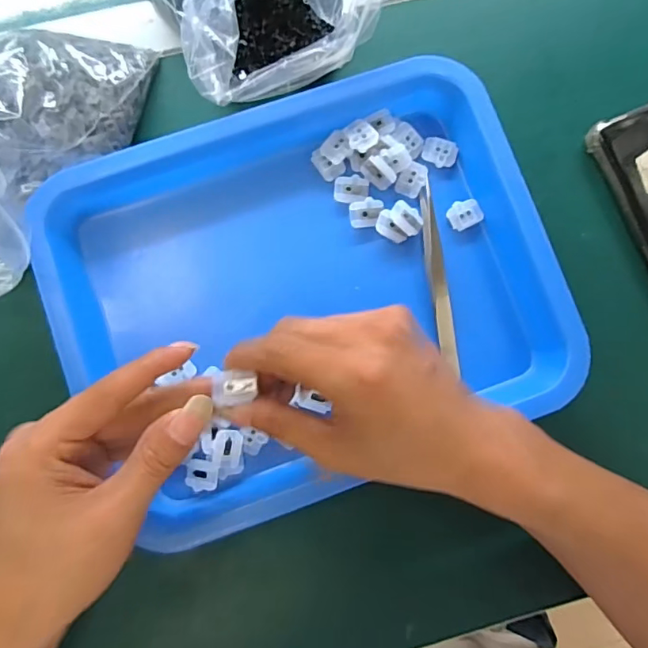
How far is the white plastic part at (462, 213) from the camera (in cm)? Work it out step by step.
Opposite edges: (448, 221), (479, 205)
Real size across the view ≈ 2.2 cm
Size in the image = √((479 − 448)² + (221 − 205)²) = 35 px
Focal length ≈ 510 px
Depth = focal length × real size ÷ size in the image = 510 × 2.2 ÷ 35 = 32.1 cm
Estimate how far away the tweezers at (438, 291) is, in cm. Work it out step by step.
Opposite edges: (426, 181), (458, 376)
Real size across the view ≈ 12.2 cm
Size in the image = √((458 − 426)² + (376 − 181)²) = 198 px
Depth = focal length × real size ÷ size in the image = 510 × 12.2 ÷ 198 = 31.4 cm
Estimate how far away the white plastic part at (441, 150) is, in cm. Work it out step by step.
Opposite edges: (421, 153), (458, 152)
Real size across the view ≈ 2.4 cm
Size in the image = √((458 − 421)² + (153 − 152)²) = 37 px
Depth = focal length × real size ÷ size in the image = 510 × 2.4 ÷ 37 = 33.1 cm
